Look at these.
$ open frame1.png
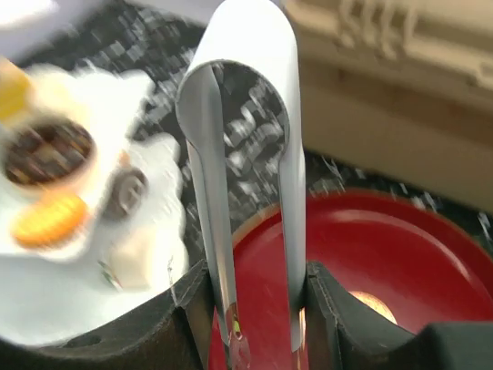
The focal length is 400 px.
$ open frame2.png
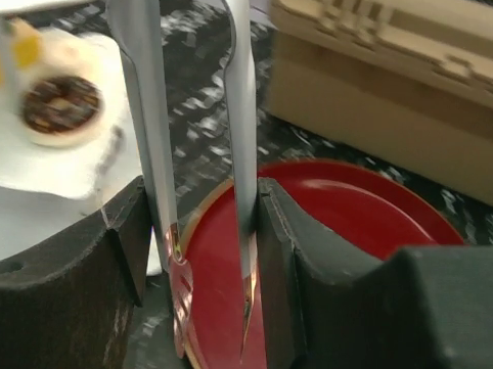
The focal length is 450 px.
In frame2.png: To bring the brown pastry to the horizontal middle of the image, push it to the right.
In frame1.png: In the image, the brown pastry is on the left.
